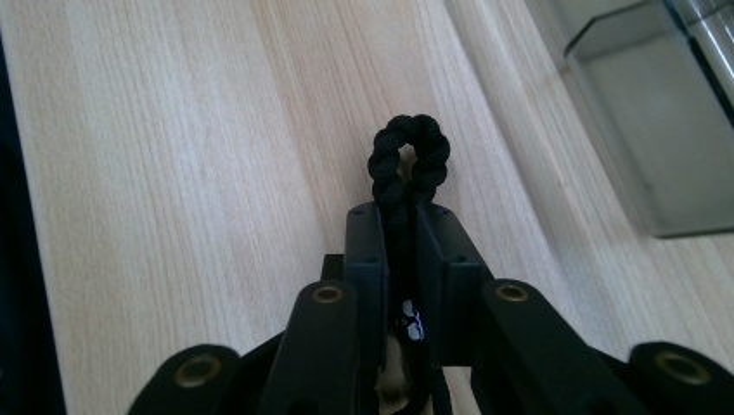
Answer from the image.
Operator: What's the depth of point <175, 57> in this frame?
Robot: Point <175, 57> sits about 12.7 centimeters away.
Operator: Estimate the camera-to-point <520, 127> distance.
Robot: It's 12.5 centimeters away.
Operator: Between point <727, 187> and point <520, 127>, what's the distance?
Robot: 7.0 centimeters
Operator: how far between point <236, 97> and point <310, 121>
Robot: My estimate is 2.6 centimeters.
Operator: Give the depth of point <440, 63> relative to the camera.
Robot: It's roughly 12.8 centimeters from the lens.
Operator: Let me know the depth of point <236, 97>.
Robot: 12.4 centimeters, roughly.
